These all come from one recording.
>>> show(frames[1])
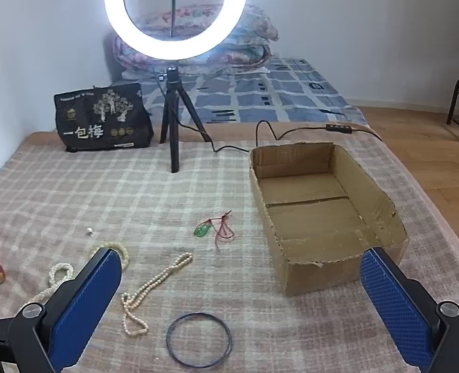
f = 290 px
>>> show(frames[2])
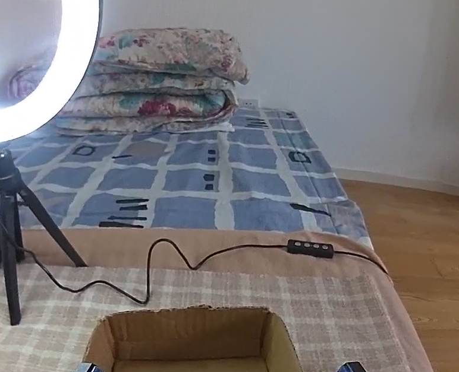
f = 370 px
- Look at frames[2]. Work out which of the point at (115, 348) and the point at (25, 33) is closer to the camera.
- The point at (115, 348) is nearer.
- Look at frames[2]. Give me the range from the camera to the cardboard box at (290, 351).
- Roughly 10.8 in.
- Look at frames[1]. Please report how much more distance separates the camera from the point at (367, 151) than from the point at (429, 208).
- Depth difference is 7.1 in.
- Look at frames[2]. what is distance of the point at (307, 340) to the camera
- 14.2 in or so.
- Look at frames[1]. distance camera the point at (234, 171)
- That's 21.2 in.
